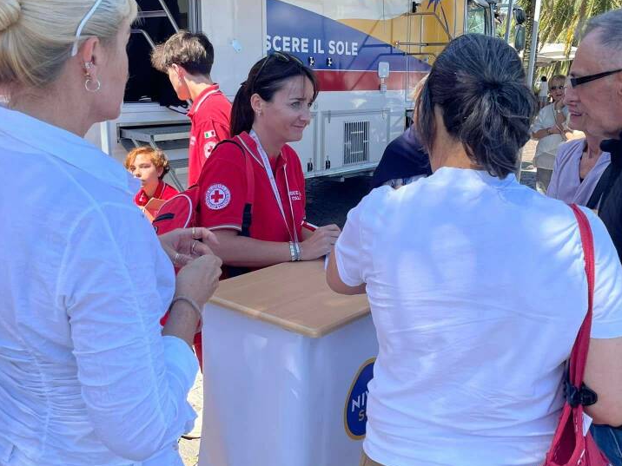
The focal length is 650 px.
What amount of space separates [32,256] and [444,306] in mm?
711

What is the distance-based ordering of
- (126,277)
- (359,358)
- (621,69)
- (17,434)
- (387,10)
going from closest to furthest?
1. (126,277)
2. (17,434)
3. (621,69)
4. (359,358)
5. (387,10)

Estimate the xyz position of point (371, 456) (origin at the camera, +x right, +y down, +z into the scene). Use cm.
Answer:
(13, 47, 139)

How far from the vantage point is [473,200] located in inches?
46.6

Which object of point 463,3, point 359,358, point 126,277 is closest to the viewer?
point 126,277

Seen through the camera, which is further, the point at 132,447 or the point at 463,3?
the point at 463,3

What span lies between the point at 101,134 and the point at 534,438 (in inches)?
111

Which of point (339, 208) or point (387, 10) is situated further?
point (339, 208)

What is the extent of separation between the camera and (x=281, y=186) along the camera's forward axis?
2.48 m

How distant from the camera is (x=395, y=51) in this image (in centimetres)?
690

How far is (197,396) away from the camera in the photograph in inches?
143

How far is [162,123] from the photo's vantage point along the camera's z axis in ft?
16.0

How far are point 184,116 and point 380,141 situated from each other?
2.59 meters

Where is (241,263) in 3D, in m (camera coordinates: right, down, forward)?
(-0.24, 0.11, 2.31)

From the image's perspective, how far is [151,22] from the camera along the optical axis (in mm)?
5330

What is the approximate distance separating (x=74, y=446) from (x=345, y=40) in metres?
5.47

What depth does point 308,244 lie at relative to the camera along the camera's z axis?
235 cm

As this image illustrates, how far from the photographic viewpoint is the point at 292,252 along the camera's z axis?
2.32 m

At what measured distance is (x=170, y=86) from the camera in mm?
4804

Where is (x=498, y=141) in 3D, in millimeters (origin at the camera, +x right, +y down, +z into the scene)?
(345, -170, 1177)

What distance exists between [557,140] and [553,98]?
1.08m

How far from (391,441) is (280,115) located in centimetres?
136

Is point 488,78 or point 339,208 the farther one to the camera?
point 339,208
